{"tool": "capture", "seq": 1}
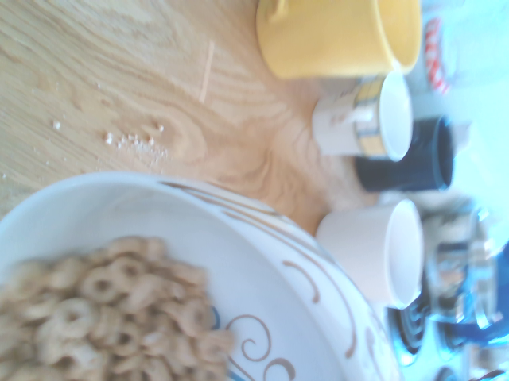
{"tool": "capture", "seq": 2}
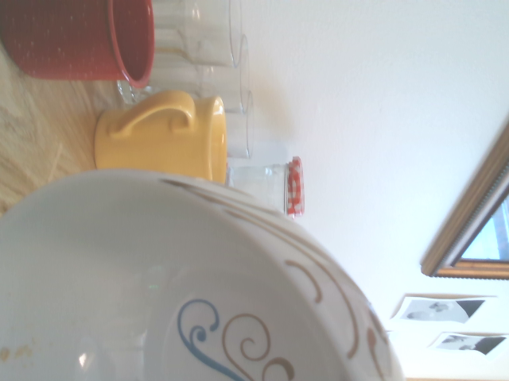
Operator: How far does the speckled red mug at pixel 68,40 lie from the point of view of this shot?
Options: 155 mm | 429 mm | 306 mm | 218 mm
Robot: 306 mm
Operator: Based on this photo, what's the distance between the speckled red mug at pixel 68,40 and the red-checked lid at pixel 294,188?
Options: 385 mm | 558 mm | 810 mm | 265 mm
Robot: 385 mm
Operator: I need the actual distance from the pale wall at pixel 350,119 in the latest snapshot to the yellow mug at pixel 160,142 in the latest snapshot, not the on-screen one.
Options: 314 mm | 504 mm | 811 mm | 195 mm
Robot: 314 mm
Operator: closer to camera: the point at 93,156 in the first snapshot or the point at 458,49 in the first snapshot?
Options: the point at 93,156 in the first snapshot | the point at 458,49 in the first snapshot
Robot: the point at 93,156 in the first snapshot
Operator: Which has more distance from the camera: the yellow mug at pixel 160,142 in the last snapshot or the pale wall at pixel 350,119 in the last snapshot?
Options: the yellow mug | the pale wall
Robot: the pale wall
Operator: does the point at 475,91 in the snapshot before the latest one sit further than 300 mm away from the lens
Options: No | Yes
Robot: Yes
